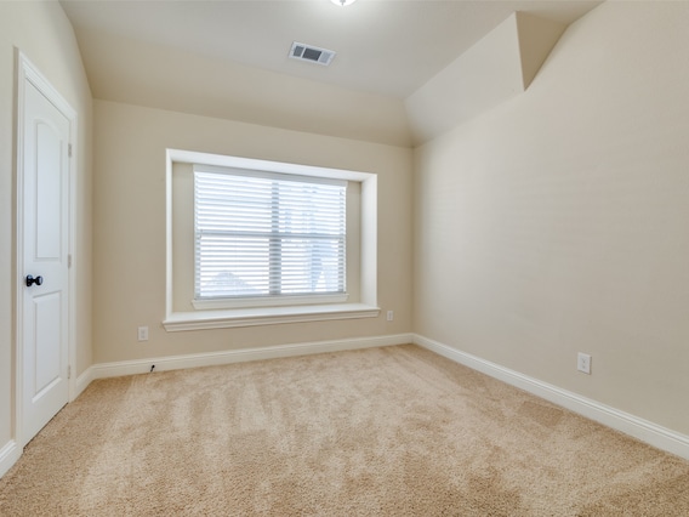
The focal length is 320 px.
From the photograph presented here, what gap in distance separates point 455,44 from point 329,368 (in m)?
2.90

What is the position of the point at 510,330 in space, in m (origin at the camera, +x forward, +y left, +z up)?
(2.65, -1.37, -0.60)

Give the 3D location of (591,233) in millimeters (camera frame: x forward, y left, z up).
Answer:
(2100, -1614, 162)

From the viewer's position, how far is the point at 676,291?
1.73m

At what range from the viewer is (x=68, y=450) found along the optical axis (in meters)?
1.66

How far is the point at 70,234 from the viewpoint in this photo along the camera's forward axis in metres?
2.19

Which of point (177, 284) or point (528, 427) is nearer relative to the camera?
point (528, 427)

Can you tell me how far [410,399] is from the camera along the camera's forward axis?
233cm

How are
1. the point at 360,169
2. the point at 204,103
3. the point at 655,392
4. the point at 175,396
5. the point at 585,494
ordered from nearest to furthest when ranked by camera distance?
the point at 585,494, the point at 655,392, the point at 175,396, the point at 204,103, the point at 360,169

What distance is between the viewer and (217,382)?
101 inches

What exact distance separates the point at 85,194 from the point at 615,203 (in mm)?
3729

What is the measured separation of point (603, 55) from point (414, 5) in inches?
48.5

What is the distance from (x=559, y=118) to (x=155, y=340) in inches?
144

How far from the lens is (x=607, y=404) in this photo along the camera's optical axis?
201 centimetres

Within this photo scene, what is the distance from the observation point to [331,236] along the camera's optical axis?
394 cm

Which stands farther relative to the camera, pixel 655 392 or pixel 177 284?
pixel 177 284

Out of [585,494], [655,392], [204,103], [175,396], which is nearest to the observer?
[585,494]

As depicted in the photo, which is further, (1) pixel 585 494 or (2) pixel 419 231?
(2) pixel 419 231

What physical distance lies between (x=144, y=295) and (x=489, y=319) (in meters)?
3.05

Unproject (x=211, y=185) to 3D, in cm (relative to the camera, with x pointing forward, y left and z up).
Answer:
(335, 142, 78)

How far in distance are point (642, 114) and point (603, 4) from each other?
777 millimetres

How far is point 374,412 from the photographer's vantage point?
2.13m

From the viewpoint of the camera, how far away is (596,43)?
2.06 meters
